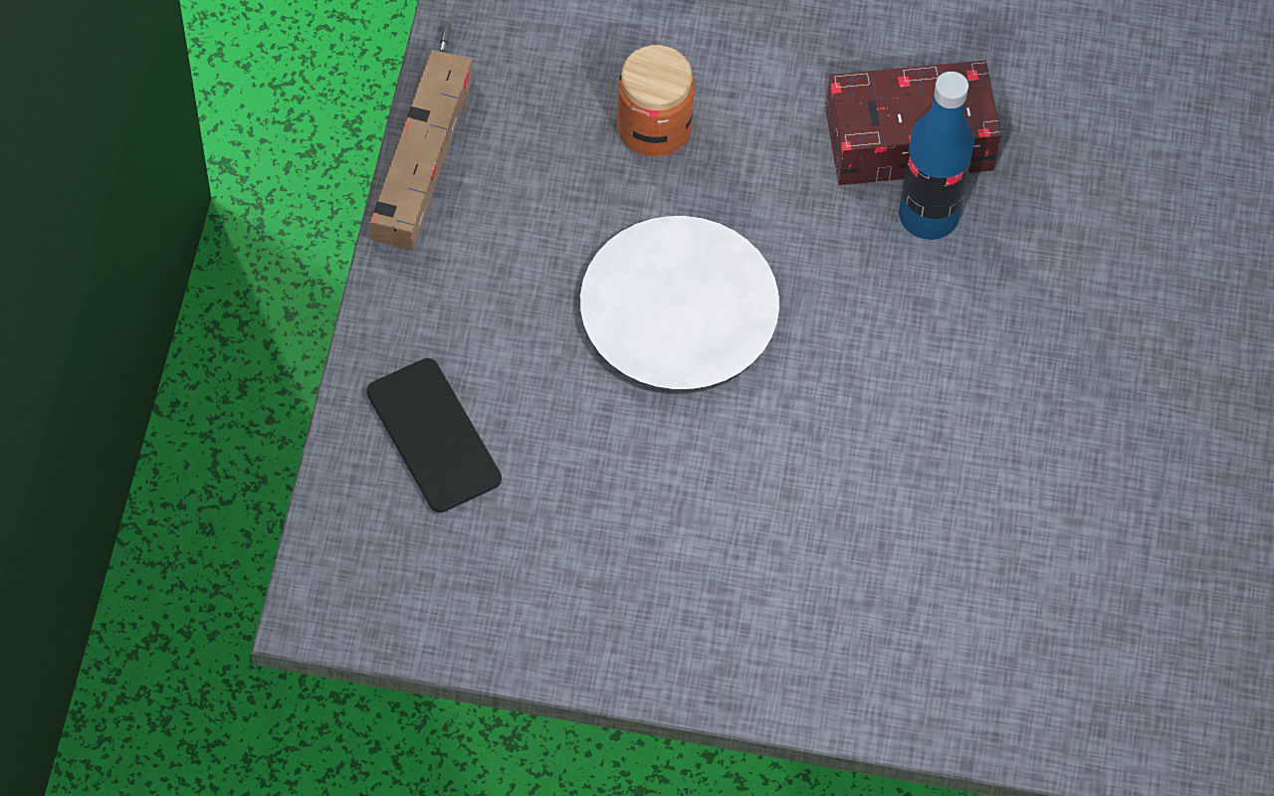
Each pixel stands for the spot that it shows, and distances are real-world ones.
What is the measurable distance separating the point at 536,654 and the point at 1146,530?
0.584m

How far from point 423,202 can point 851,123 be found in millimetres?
423

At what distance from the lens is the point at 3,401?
12.089 feet

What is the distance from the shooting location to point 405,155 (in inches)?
139.45

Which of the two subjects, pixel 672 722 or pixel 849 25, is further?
pixel 849 25

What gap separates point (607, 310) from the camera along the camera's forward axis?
137.58 inches

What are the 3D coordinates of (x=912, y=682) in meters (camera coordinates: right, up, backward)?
(0.252, -0.260, -3.330)

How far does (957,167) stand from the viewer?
344.0 cm

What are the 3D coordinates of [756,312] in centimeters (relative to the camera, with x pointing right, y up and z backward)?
(11.5, 8.2, -349.5)

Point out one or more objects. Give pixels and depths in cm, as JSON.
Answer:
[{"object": "jar", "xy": [655, 100], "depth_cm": 350.3}, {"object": "phone", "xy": [434, 435], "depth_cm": 343.0}]

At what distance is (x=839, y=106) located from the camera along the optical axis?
11.622ft

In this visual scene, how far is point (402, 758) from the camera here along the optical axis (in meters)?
4.234

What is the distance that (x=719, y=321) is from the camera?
349.9 cm

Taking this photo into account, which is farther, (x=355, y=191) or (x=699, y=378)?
(x=355, y=191)

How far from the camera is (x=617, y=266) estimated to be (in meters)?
3.517

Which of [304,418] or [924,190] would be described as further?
[304,418]

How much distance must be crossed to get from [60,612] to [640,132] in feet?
3.294

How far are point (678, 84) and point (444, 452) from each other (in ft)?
1.403
